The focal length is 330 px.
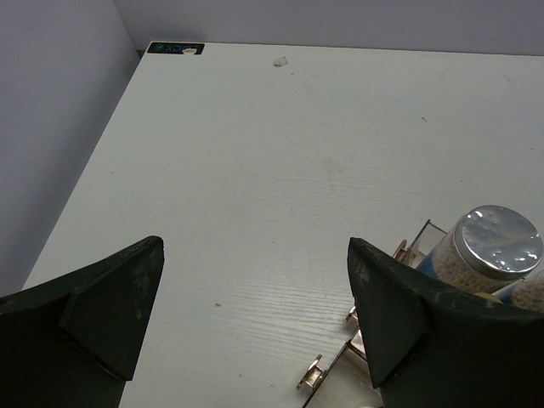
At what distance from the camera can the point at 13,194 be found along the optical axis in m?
0.439

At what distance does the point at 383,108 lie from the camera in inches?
20.76

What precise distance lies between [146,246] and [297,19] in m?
0.577

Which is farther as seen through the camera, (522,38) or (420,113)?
(522,38)

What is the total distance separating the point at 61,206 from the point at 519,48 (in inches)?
31.71

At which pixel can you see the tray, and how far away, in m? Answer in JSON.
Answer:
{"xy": [336, 365], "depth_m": 0.345}

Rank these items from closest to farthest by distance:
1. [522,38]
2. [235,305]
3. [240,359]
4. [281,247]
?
[240,359] < [235,305] < [281,247] < [522,38]

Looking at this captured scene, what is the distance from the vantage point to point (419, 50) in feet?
1.951

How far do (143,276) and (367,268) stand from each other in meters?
0.084

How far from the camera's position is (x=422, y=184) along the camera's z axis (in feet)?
1.483

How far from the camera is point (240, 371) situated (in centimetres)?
34.8

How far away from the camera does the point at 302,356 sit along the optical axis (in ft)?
1.155

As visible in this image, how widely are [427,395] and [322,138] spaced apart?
0.456m

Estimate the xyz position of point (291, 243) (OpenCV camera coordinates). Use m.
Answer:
(0.032, 0.045, 0.419)

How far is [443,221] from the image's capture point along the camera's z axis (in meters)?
0.422

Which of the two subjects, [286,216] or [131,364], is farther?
[286,216]

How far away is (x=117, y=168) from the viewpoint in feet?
1.644

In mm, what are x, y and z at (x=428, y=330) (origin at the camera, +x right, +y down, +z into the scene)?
(35, 26, 71)
